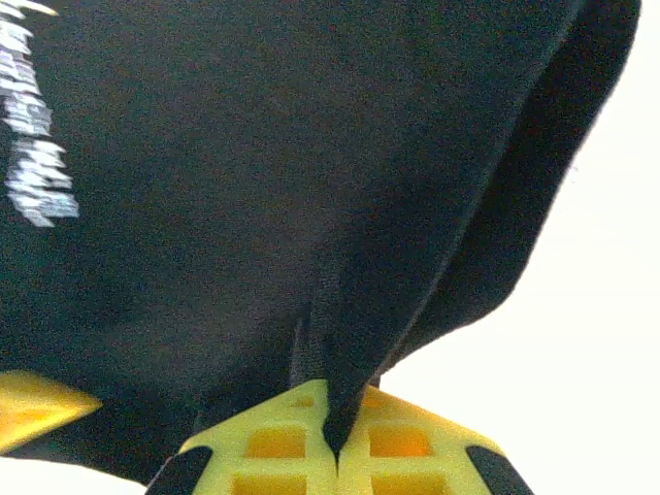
(1) How far into the scene is the surface at <438, 26>, counting from the camera? I need it in m. A rough figure will do.
Solution: About 0.12 metres
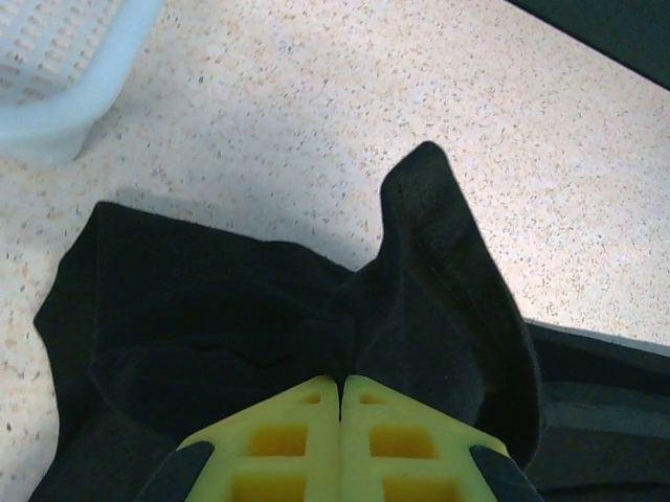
(2) How far into the scene is the surface at <159, 139>, counting from the camera? I need it in m. A rough figure will do.
Solution: About 0.26 metres
